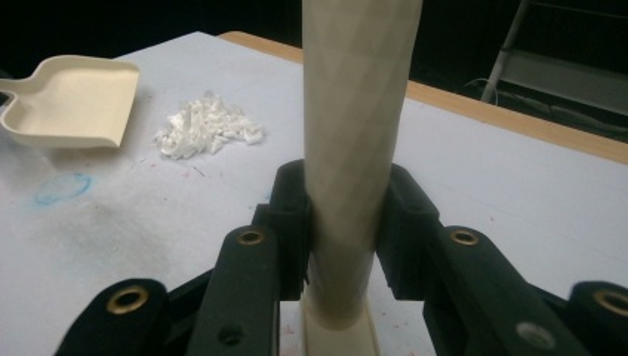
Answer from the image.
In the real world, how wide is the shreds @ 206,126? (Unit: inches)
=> ~4.3 in.
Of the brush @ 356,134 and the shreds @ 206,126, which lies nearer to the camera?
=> The brush.
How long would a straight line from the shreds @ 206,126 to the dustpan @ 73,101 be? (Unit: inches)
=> ~6.3 in.
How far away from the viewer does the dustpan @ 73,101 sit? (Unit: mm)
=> ~380 mm.
